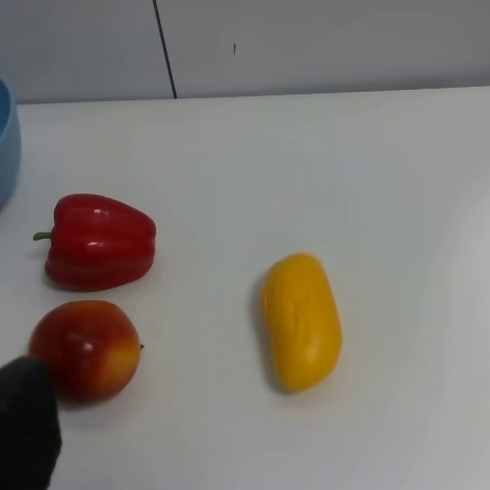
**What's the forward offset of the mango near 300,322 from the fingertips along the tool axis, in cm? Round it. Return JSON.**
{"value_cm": 32}

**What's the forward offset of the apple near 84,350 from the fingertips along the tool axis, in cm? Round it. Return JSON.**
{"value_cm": 28}

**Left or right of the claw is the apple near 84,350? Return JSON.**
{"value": "left"}

